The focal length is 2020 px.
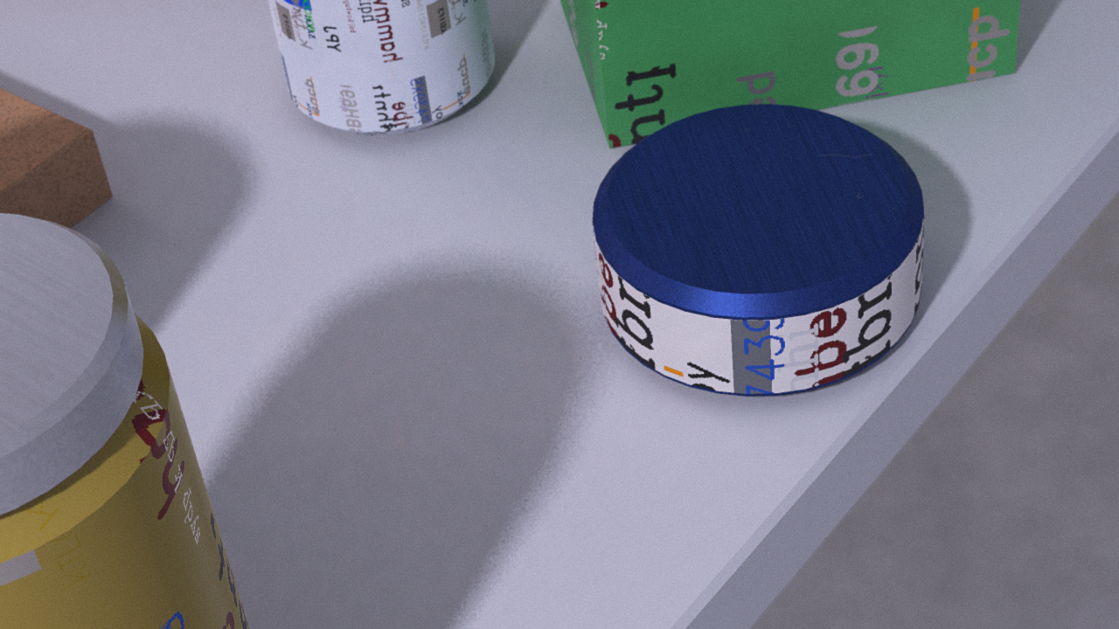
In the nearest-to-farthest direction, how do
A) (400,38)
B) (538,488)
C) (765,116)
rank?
1. (538,488)
2. (765,116)
3. (400,38)

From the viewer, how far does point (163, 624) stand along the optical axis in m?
0.348

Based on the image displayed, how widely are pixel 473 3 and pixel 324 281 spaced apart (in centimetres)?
9.7

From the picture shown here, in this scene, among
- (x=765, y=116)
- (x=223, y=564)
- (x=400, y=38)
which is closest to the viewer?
(x=223, y=564)

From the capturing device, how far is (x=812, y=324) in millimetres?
492

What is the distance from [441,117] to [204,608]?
27.0cm

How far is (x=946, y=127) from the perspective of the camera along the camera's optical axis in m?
0.587

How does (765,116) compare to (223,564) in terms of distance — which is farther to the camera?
(765,116)

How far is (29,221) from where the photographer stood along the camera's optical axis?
34.7 cm

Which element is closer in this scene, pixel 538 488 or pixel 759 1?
pixel 538 488

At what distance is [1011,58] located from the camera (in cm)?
59.9

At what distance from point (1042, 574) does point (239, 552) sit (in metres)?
0.978

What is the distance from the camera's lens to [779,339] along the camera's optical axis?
0.494 m

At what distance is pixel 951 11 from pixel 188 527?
0.319 m

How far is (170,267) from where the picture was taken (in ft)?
1.880

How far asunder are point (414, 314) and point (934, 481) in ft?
3.127

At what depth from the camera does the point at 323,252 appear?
57.2 cm

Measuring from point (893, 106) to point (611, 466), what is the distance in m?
0.163

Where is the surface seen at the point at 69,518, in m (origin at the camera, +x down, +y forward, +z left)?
(0.032, 0.320, 0.078)

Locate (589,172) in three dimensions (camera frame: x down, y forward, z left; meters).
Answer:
(-0.041, 0.587, -0.009)

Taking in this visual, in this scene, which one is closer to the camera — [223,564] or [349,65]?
[223,564]

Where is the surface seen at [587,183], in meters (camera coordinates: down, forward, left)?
(-0.038, 0.583, -0.008)

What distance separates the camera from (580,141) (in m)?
0.598
